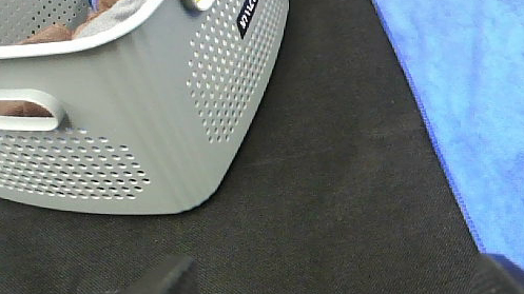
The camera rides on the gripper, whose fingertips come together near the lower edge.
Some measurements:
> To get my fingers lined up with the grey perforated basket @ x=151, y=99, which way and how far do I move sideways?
left by 117 mm
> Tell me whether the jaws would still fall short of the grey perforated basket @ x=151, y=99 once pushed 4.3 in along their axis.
yes
